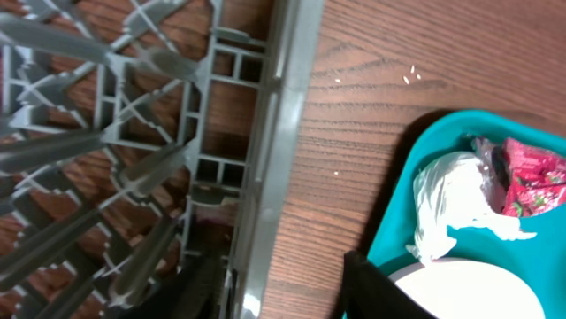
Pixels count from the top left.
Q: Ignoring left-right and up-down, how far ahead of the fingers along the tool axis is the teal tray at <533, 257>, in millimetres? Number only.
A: 123
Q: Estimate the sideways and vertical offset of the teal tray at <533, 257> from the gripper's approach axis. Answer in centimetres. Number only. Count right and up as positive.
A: 22.7, -12.0
